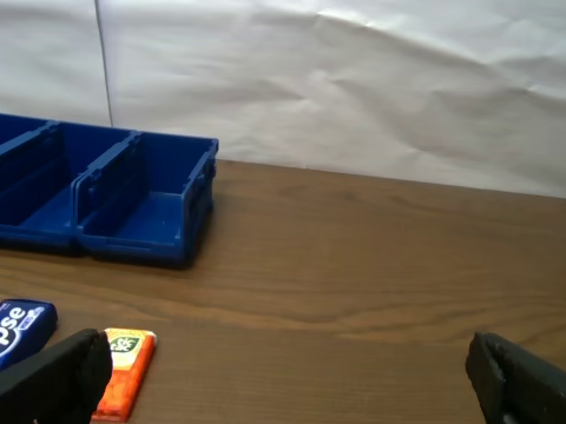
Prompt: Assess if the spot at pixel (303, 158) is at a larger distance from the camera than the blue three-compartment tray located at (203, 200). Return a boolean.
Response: true

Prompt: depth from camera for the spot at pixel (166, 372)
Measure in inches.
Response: roughly 10.8 in

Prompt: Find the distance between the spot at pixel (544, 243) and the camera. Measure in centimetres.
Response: roughly 49.3 cm

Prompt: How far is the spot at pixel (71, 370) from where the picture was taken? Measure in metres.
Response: roughly 0.085 m

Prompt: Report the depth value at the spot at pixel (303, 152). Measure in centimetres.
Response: roughly 59.0 cm

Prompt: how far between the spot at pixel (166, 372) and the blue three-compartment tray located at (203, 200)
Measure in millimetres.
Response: roughly 189 mm

